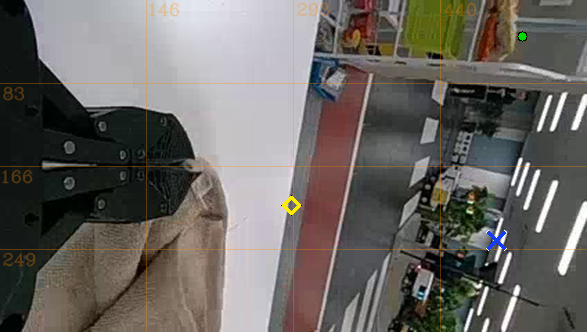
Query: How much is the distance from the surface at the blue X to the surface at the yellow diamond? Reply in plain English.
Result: A straight line from the surface at the blue X to the surface at the yellow diamond would be 11.03 meters long.
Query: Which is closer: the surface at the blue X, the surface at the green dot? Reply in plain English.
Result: Between the surface at the blue X and the surface at the green dot, the lens is nearest to the surface at the green dot.
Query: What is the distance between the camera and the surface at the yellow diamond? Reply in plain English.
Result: In this image, the depth of the surface at the yellow diamond is roughly 2.18 meters.
